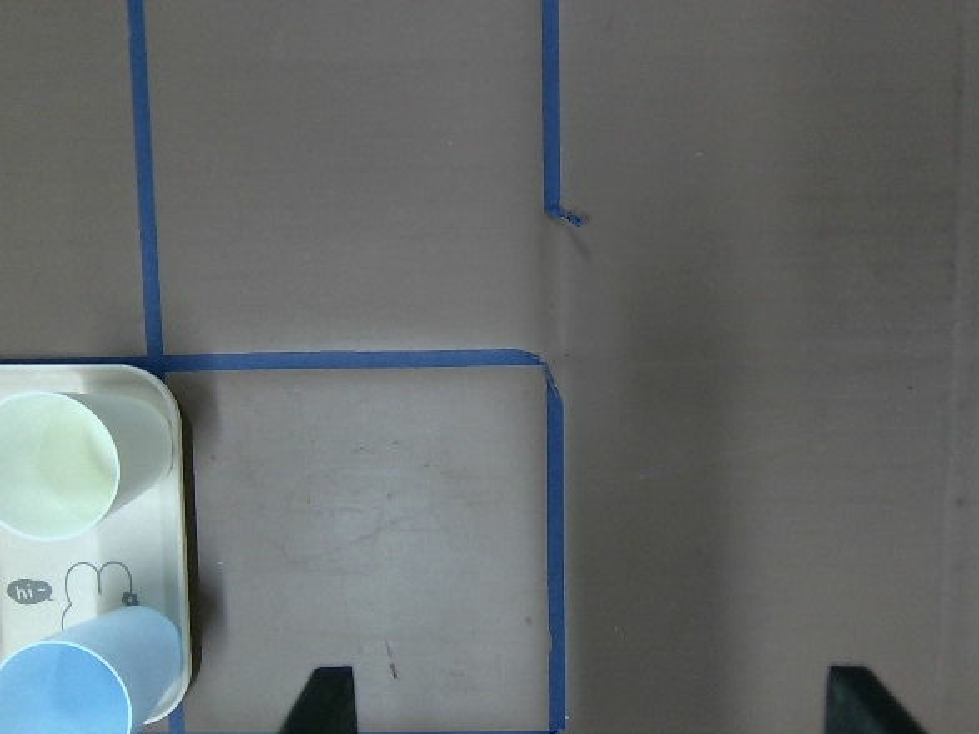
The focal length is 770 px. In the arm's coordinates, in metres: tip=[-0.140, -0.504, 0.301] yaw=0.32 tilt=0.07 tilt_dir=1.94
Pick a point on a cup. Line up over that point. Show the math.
Cup: at (84, 688)
Going straight down, the gripper lands at: (564, 474)
Offset right in the image ≈ -0.290 m
Offset up in the image ≈ -0.121 m
Image right, in the arm's axes = (cos(yaw), sin(yaw)) = (cos(0.32), sin(0.32)) = (0.949, 0.315)
Image up, in the arm's axes = (-sin(yaw), cos(yaw)) = (-0.315, 0.949)
Move = offset right × image right + offset up × image up = -0.290 × (0.949, 0.315) + (-0.121) × (-0.315, 0.949) = (-0.237, -0.206) m
Goal = tip + move = (-0.140, -0.504) + (-0.237, -0.206) = (-0.377, -0.710) m
Length of the move = √((-0.237)² + (-0.206)²) = 0.314 m
Lined up already (within 0.02 m)? 0.314 ≥ 0.02, so no
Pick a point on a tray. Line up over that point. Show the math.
Tray: at (127, 563)
Going straight down, the gripper lands at: (564, 474)
Offset right in the image ≈ -0.273 m
Offset up in the image ≈ -0.052 m
Image right, in the arm's axes = (cos(yaw), sin(yaw)) = (cos(0.32), sin(0.32)) = (0.949, 0.315)
Image up, in the arm's axes = (-sin(yaw), cos(yaw)) = (-0.315, 0.949)
Move = offset right × image right + offset up × image up = -0.273 × (0.949, 0.315) + (-0.052) × (-0.315, 0.949) = (-0.243, -0.135) m
Goal = tip + move = (-0.140, -0.504) + (-0.243, -0.135) = (-0.383, -0.639) m
Length of the move = √((-0.243)² + (-0.135)²) = 0.278 m
Lined up already (within 0.02 m)? 0.278 ≥ 0.02, so no
